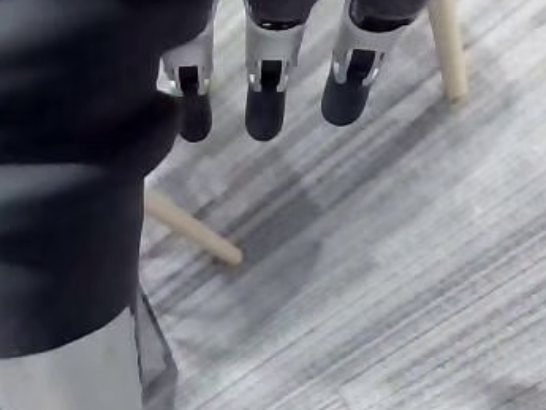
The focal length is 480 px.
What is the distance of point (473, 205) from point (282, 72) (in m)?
0.472

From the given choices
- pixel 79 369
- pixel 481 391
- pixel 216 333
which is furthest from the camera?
pixel 216 333

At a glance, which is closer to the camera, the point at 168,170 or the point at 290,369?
the point at 290,369

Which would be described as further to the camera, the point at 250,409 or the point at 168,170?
the point at 168,170

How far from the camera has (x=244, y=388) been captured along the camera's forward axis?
0.607m

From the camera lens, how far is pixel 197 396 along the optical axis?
627 millimetres

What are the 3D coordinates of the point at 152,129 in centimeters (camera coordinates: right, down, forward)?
(-1.5, -1.0, 5.9)

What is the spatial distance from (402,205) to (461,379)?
203mm

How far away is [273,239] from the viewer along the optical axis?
65.3 centimetres

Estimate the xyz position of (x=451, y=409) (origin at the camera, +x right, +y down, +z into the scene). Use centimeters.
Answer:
(18.6, 21.6, 52.9)

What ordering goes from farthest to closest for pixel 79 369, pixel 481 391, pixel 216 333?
pixel 216 333 > pixel 481 391 > pixel 79 369

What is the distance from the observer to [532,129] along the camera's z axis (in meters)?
0.583

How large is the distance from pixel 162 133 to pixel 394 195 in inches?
22.66

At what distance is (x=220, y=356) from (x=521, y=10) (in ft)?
1.857

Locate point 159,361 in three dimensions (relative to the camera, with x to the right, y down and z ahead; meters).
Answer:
(-0.162, 0.225, 0.659)

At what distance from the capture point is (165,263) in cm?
70.7

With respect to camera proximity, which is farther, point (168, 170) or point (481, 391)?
point (168, 170)

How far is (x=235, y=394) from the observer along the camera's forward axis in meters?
0.610

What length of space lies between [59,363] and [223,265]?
0.615 meters

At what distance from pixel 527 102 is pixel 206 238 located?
402 mm

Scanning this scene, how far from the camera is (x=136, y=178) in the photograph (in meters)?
0.060

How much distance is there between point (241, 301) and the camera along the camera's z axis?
644 mm

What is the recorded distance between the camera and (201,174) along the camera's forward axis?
72.9 centimetres
